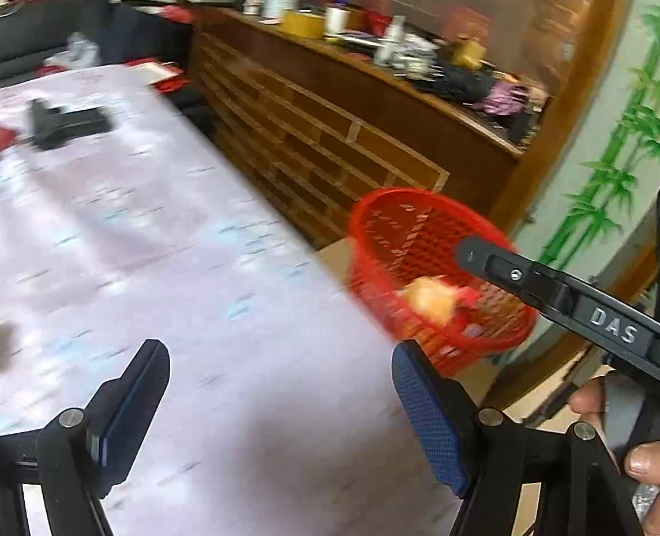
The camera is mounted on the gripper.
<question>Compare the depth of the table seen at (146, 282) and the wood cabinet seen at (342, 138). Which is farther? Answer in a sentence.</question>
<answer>Between the table seen at (146, 282) and the wood cabinet seen at (342, 138), the object deeper in the scene is the wood cabinet.</answer>
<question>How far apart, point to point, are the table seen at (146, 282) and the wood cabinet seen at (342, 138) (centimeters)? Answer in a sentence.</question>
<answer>The actual distance between the table seen at (146, 282) and the wood cabinet seen at (342, 138) is close to 57.0 centimeters.</answer>
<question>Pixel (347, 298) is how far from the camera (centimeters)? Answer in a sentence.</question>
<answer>In this image, the depth of pixel (347, 298) is roughly 30.4 centimeters.</answer>
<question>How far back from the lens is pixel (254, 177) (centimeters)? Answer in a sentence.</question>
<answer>From where the picture was taken, pixel (254, 177) is about 97.1 centimeters away.</answer>
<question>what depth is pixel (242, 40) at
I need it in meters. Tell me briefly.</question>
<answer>Pixel (242, 40) appears at a camera distance of 0.808 meters.</answer>
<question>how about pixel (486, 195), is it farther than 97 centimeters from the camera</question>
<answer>no</answer>
